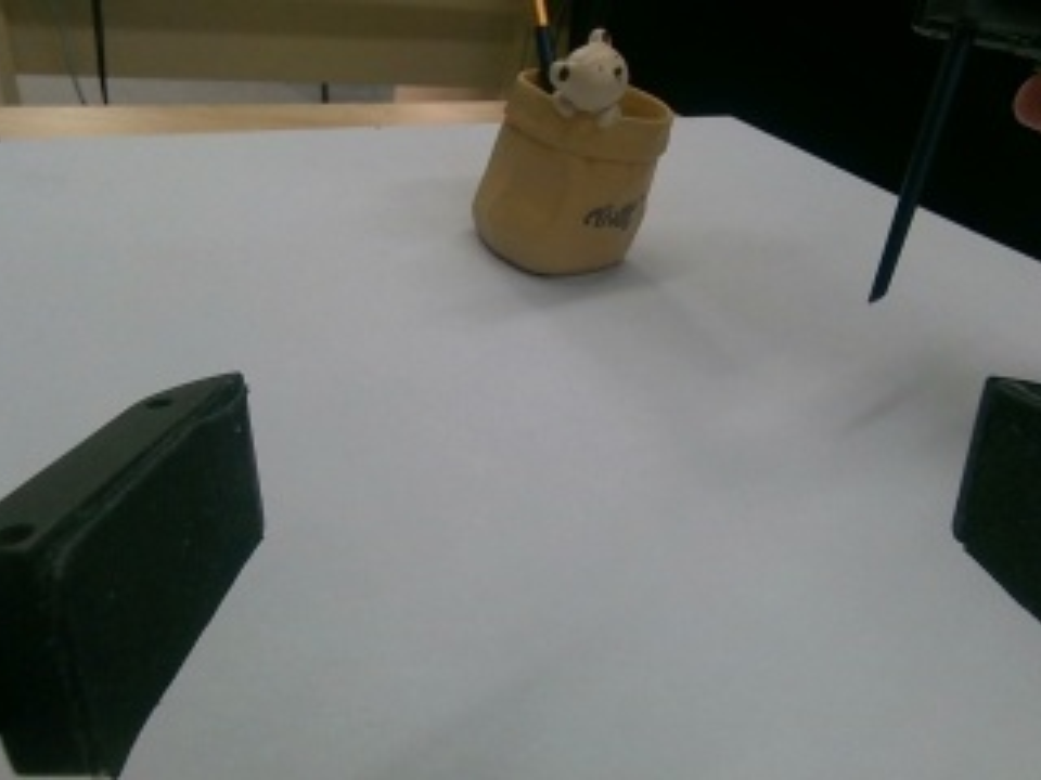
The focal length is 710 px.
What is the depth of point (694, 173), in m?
0.514
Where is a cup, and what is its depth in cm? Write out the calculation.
Location: (570, 183)
Edges: (536, 275), (590, 114)
Size in pixels = √((590 - 536)² + (275 - 114)²) = 170 px
Actual size ≈ 7.4 cm
Distance = focal length × actual size / size in pixels = 710 × 7.4 / 170 = 30.9 cm
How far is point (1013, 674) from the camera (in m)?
0.207
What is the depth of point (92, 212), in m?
0.290
